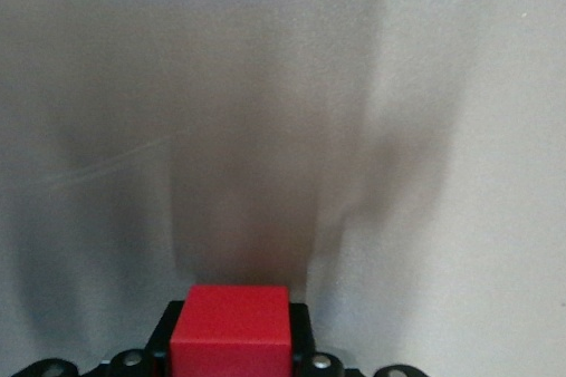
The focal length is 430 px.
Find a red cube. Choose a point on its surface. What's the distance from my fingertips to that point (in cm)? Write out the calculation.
Where the fingertips would meet: at (237, 346), depth ≈ 16.4 cm
Red cube: at (230, 346), depth ≈ 11.2 cm
Ahead = object depth − fingertip depth = 11.2 − 16.4 = -5.2 cm
Right of the fingertips ≈ 0.1 cm
Down from the fingertips ≈ -2.0 cm
Straight-line distance = √(ahead² + right² + down²) = √((-5.2)² + 0.1² + (-2.0)²) = 5.6 cm
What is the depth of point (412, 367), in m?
0.111
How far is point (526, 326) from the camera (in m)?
0.161
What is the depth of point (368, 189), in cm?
14.5
